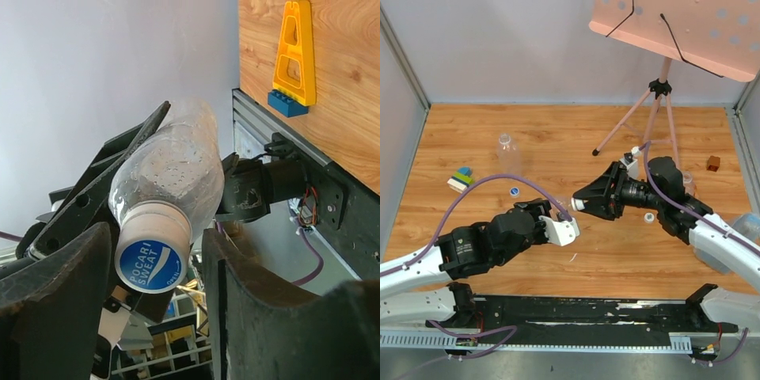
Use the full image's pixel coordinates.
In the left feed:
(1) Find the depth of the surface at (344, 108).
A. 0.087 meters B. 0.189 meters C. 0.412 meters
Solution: C
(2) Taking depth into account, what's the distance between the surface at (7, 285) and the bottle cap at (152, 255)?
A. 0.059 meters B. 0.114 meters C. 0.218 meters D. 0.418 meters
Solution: A
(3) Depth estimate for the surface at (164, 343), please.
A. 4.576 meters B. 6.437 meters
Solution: A
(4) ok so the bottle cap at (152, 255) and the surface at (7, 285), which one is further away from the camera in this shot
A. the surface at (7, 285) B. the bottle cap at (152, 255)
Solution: B
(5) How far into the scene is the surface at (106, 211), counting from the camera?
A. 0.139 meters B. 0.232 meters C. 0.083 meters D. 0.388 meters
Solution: B
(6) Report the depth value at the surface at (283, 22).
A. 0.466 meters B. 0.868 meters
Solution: A
